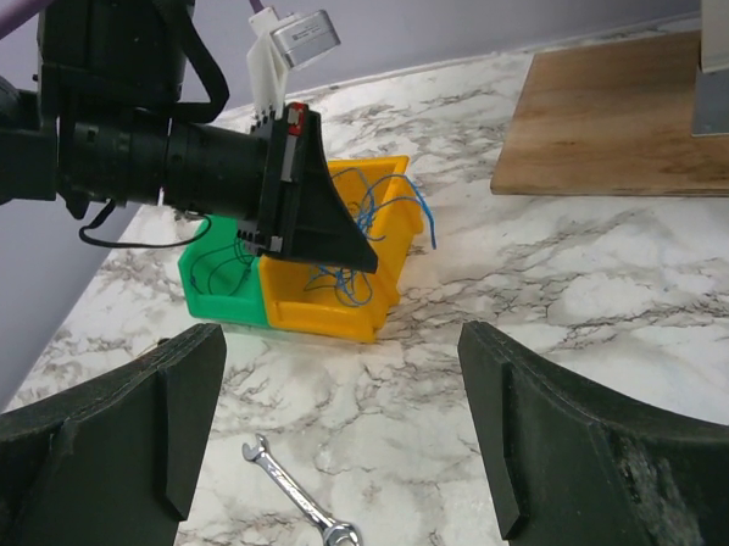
The separation between the fingertips and the yellow bin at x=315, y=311 measures 31 centimeters.
The Euclidean distance from the gripper fingertips to the wrench is 29 centimeters.
